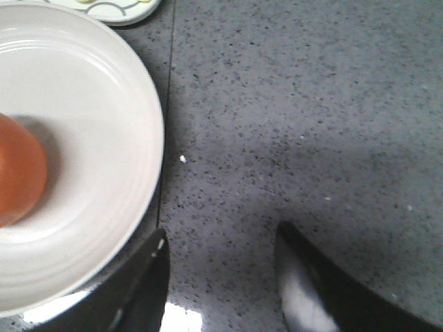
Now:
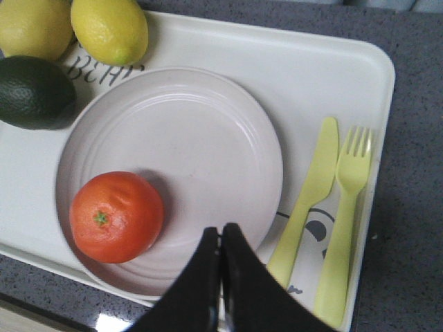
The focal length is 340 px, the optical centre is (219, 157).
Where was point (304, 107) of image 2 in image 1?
out of view
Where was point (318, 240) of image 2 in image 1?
out of view
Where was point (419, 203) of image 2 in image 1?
out of view
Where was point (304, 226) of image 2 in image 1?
out of view
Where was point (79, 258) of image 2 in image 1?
out of view
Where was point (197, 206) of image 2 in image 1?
out of view
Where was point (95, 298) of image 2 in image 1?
out of view
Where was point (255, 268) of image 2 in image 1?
on the gripper
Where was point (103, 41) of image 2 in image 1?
out of view
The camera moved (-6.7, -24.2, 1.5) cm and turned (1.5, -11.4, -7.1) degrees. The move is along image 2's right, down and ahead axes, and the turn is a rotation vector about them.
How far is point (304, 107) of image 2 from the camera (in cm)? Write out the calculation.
In image 1: out of view, so can't triangulate
Depth by eye ≈ 31.3 cm
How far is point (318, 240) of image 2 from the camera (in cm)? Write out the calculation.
In image 1: out of view, so can't triangulate
Depth by eye ≈ 27.7 cm
